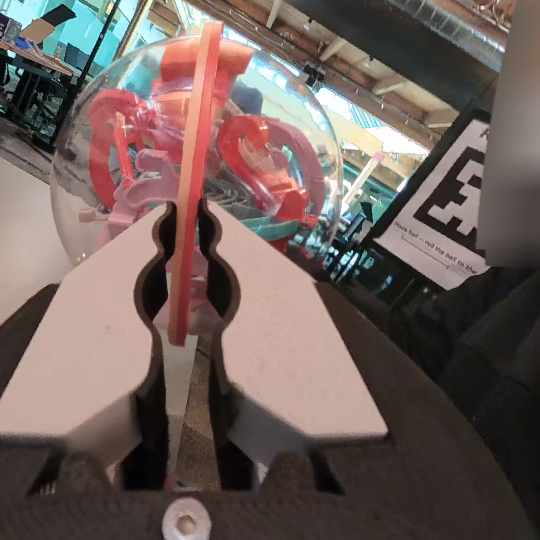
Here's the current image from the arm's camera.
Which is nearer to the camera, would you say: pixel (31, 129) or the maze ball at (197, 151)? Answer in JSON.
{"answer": "maze ball at (197, 151)"}

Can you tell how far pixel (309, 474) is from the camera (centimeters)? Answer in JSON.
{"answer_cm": 6.2}

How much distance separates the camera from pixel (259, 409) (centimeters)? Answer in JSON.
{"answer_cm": 6.9}

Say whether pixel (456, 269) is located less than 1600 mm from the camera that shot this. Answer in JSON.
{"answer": true}

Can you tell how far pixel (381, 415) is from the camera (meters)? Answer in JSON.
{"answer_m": 0.073}

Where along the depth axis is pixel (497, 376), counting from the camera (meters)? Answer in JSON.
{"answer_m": 0.386}

